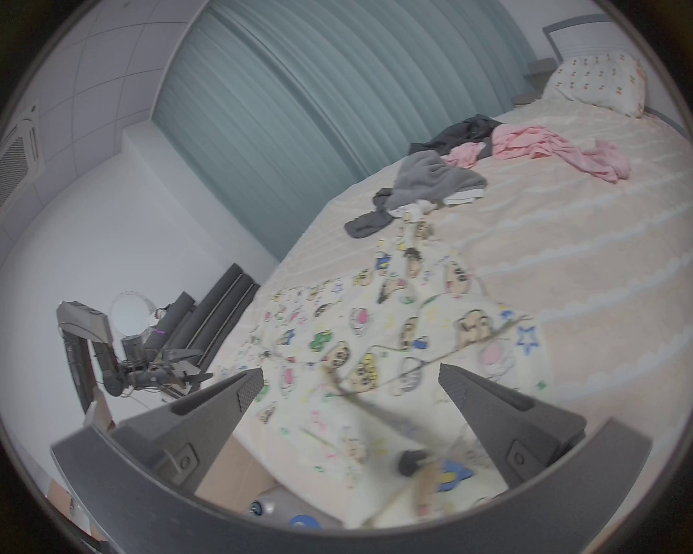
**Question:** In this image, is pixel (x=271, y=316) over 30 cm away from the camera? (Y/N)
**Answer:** Y

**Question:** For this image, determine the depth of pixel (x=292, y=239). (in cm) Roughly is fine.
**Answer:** ~219 cm

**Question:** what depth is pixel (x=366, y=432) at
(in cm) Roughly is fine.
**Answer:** ~14 cm

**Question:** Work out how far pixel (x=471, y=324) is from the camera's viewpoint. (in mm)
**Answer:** ~157 mm

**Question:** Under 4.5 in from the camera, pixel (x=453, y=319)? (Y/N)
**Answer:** N

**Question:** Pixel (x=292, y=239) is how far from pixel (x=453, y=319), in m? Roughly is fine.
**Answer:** ~2.21 m

